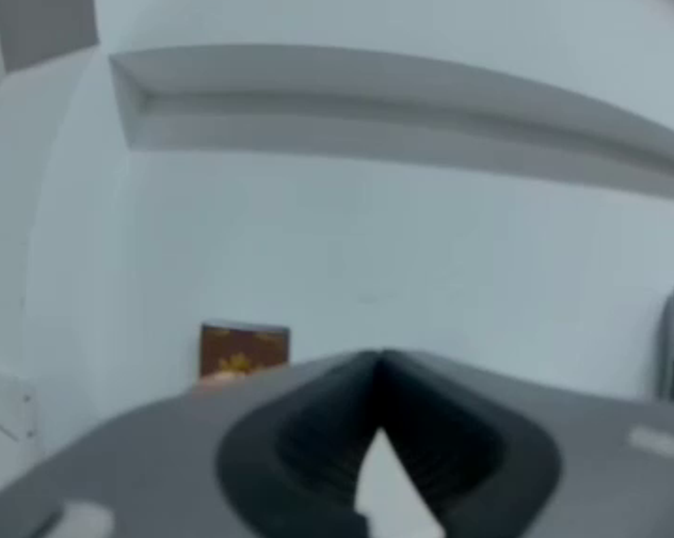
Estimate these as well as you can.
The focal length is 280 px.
**What's the camera's distance to pixel column 298, row 224? I need it in cm. Return JSON.**
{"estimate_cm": 55.4}

**Pixel column 379, row 19 — depth? I need it in cm. Return JSON.**
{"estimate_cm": 40.2}

**Guess how far pixel column 164, row 322 is from the lens. I need it in cm. Return JSON.**
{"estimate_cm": 54.8}

**Estimate how far from the lens pixel column 586, row 350 is. I need it in cm. Return JSON.**
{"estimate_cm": 53.9}

**What depth would a depth sensor at the camera report for pixel column 456, row 100? I need it in cm. Return JSON.**
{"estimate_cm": 51.5}

**Tell me the distance from the viewpoint to pixel column 130, row 145. I need it in cm. Return JSON.**
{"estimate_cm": 56.3}

**Less than 70 centimeters between the lens and pixel column 381, row 93? Return JSON.**
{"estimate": true}

